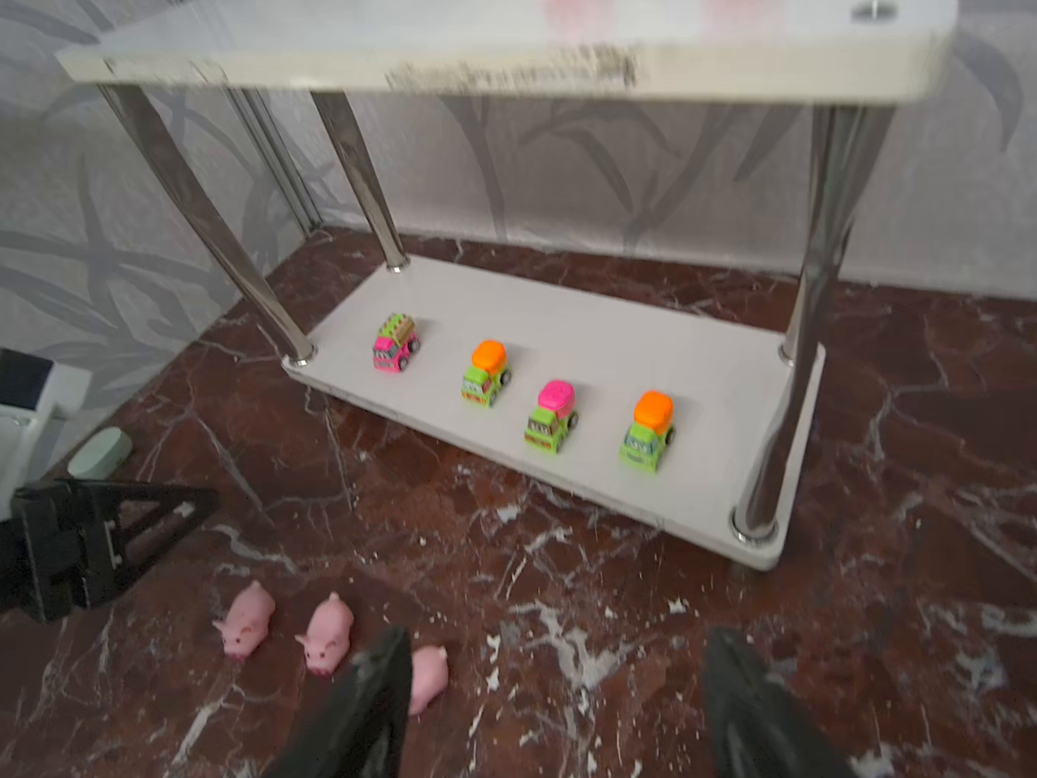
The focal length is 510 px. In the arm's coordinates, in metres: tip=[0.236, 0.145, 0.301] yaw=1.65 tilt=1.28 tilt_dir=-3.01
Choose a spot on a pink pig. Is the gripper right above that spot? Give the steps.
Pink pig: at (325, 642)
Going straight down, the gripper lands: below the image
Gap right in the image ~ -0.214 m
Gap up in the image ~ 0.106 m
Image right, in the arm's axes = (cos(yaw), sin(yaw)) = (cos(1.65), sin(1.65)) = (-0.079, 0.997)
Image up, in the arm's axes = (-sin(yaw), cos(yaw)) = (-0.997, -0.079)
Move = gap right * image right + gap up * image up = -0.214 * (-0.079, 0.997) + 0.106 * (-0.997, -0.079) = (-0.089, -0.222) m
New position = tip + move = (0.236, 0.145) + (-0.089, -0.222) = (0.147, -0.077) m
Distance to move = sqrt((-0.089)**2 + (-0.222)**2) = 0.239 m
Lined up (within 0.02 m)? 0.239 >= 0.02, so no
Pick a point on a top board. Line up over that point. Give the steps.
Top board: at (445, 22)
Going straight down, the gripper lands: below the image
Gap right in the image ~ -0.034 m
Gap up in the image ~ 0.221 m
Image right, in the arm's axes = (cos(yaw), sin(yaw)) = (cos(1.65), sin(1.65)) = (-0.079, 0.997)
Image up, in the arm's axes = (-sin(yaw), cos(yaw)) = (-0.997, -0.079)
Move = gap right * image right + gap up * image up = -0.034 * (-0.079, 0.997) + 0.221 * (-0.997, -0.079) = (-0.218, -0.051) m
New position = tip + move = (0.236, 0.145) + (-0.218, -0.051) = (0.018, 0.094) m
Distance to move = sqrt((-0.218)**2 + (-0.051)**2) = 0.224 m
Lined up before moving (within 0.02 m)? 0.224 >= 0.02, so no
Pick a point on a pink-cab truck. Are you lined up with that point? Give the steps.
Pink-cab truck: at (396, 344)
Going straight down, the gripper lands: below the image
Gap right in the image ~ -0.183 m
Gap up in the image ~ 0.333 m
Image right, in the arm's axes = (cos(yaw), sin(yaw)) = (cos(1.65), sin(1.65)) = (-0.079, 0.997)
Image up, in the arm's axes = (-sin(yaw), cos(yaw)) = (-0.997, -0.079)
Move = gap right * image right + gap up * image up = -0.183 * (-0.079, 0.997) + 0.333 * (-0.997, -0.079) = (-0.318, -0.209) m
New position = tip + move = (0.236, 0.145) + (-0.318, -0.209) = (-0.082, -0.064) m
Distance to move = sqrt((-0.318)**2 + (-0.209)**2) = 0.381 m
Lined up (within 0.02 m)? 0.381 >= 0.02, so no
